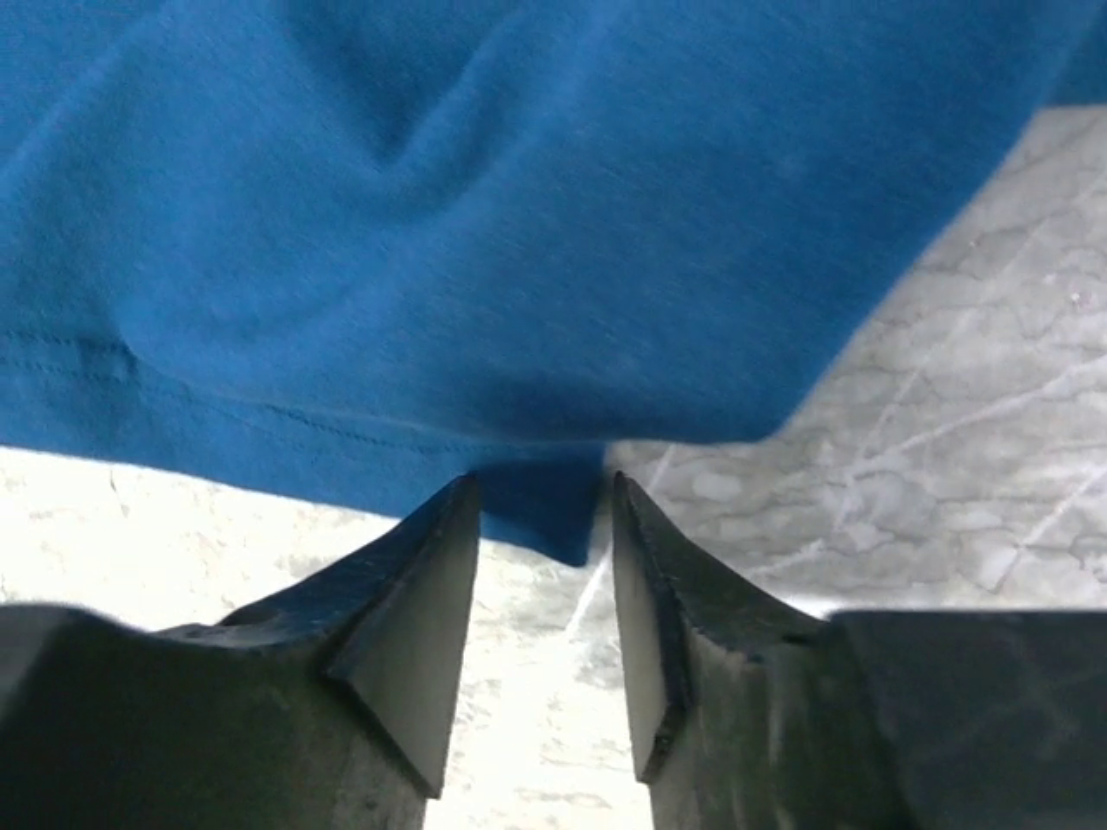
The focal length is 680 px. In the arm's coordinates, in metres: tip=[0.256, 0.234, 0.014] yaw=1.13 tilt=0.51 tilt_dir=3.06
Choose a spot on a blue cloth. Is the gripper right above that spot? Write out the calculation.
Blue cloth: pixel (336, 251)
Where the gripper would land: (544, 492)
Error right in the picture ≈ -0.037 m
Error up in the picture ≈ 0.053 m
Picture right, in the arm's axes = (cos(yaw), sin(yaw)) = (cos(1.13), sin(1.13)) = (0.427, 0.904)
Picture up, in the arm's axes = (-sin(yaw), cos(yaw)) = (-0.904, 0.427)
Move = error right × picture right + error up × picture up = -0.037 × (0.427, 0.904) + 0.053 × (-0.904, 0.427) = (-0.064, -0.011) m
Goal = tip + move = (0.256, 0.234) + (-0.064, -0.011) = (0.192, 0.223) m
Distance to move = √((-0.064)² + (-0.011)²) = 0.065 m
Lined up (within 0.02 m)? 0.065 ≥ 0.02, so no
